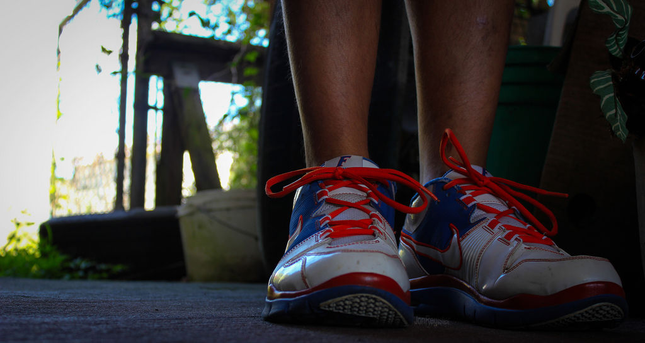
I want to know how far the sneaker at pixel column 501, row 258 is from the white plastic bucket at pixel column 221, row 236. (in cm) roughly 134.8 centimeters
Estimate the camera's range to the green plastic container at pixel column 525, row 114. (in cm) I'd say 123.1 centimeters.
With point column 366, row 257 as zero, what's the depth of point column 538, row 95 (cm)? Just about 58.6 centimeters.
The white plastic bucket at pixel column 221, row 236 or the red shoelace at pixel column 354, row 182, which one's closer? Looks like the red shoelace.
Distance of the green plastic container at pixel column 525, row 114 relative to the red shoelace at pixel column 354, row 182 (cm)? My estimate is 58.7 centimeters.
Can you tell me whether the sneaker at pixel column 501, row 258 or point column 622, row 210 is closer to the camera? The nearer one is the sneaker at pixel column 501, row 258.
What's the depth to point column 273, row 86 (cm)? About 131.5 centimeters from the camera.
